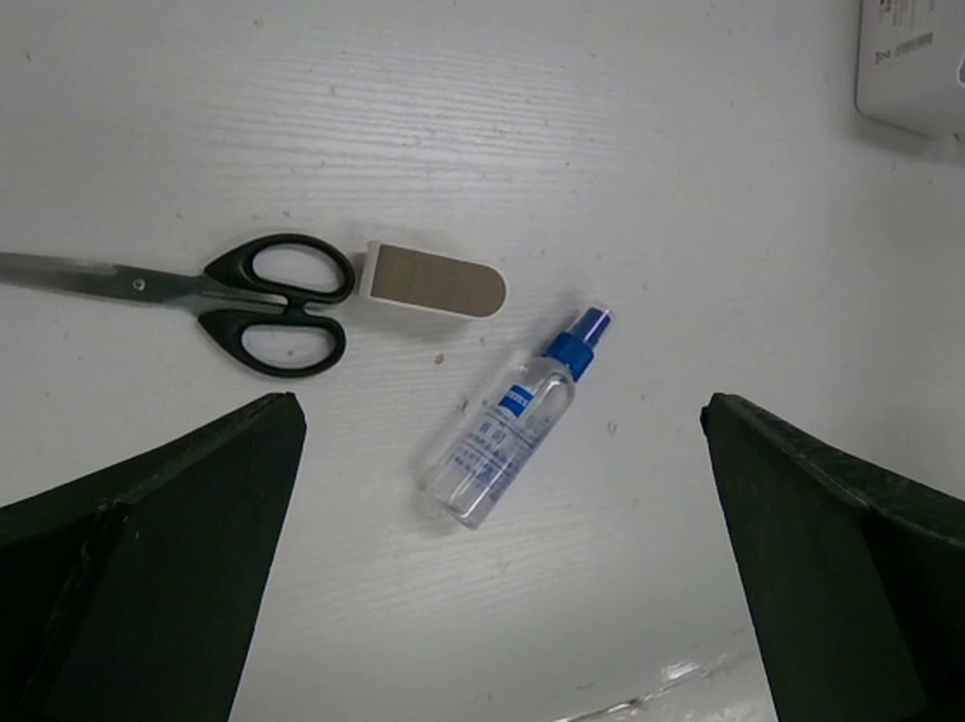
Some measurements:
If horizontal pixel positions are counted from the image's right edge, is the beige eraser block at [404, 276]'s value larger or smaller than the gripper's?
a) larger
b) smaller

a

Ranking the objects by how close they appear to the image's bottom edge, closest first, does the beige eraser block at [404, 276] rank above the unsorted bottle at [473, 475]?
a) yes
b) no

b

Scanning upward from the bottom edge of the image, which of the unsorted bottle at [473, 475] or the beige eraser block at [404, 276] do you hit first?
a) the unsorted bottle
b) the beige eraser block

a

